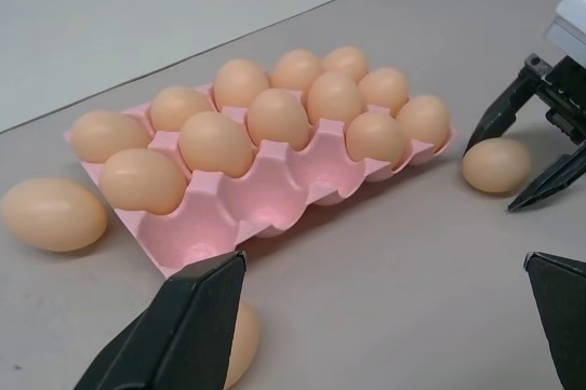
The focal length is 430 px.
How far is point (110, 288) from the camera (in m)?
0.215
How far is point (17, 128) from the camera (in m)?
0.287
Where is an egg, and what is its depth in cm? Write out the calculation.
Position in the image: (54, 215)
Edge pixels: (53, 178), (53, 251)
Apparent size = 251 - 178 = 73 px
Physical size: about 3.7 cm
Depth = focal length * physical size / apparent size = 430 * 3.7 / 73 = 21.8 cm
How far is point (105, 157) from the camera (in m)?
0.234
